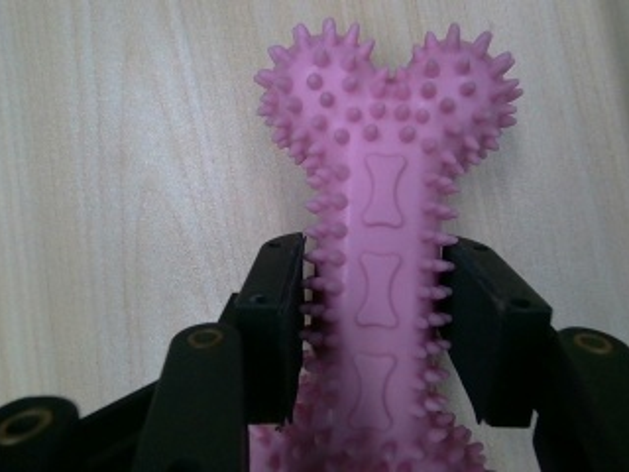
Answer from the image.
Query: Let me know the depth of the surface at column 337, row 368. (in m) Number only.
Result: 0.074
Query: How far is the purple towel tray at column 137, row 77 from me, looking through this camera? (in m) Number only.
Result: not in the image
